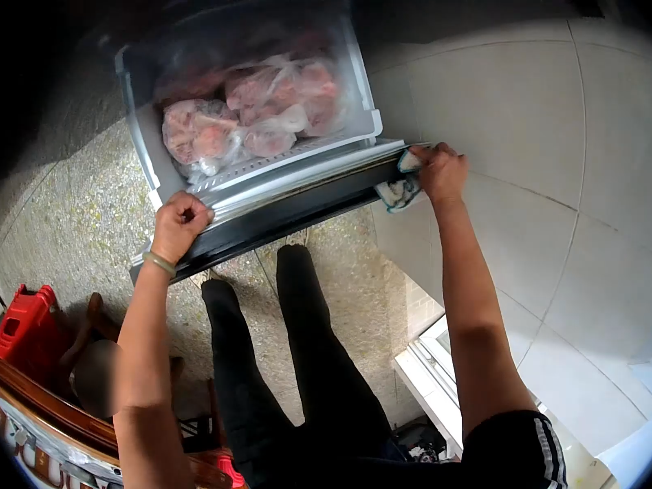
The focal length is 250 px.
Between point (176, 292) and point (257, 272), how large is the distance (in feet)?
1.235

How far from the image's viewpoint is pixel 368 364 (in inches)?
60.10

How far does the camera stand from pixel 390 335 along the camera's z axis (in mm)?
1462

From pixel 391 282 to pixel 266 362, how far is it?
0.808 meters

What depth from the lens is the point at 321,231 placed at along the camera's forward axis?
1.005 m

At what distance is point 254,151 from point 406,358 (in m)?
1.603

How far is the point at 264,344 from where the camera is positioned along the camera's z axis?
3.832ft

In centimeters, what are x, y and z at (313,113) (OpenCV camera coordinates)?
(-2.5, -24.4, 41.9)

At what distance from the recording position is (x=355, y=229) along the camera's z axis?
3.480ft

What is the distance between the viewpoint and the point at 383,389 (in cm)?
171.3

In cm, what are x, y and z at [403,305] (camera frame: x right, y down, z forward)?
(44.8, 35.4, 137.9)

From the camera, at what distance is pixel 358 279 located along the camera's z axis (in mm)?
1196

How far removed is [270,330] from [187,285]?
1.513 ft

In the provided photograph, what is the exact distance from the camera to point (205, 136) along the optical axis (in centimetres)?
39.6

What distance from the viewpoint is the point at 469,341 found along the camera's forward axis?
0.267 m

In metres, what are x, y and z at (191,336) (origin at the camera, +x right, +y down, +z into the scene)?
(-0.646, 0.436, 1.014)
